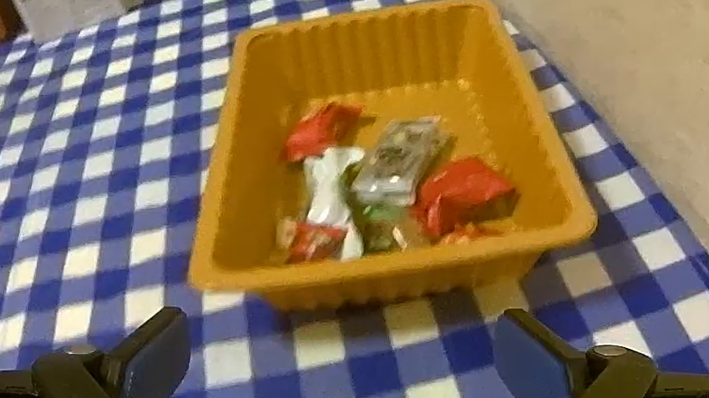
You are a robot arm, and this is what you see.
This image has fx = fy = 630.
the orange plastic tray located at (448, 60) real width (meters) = 0.213
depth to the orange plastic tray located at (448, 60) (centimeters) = 51.5
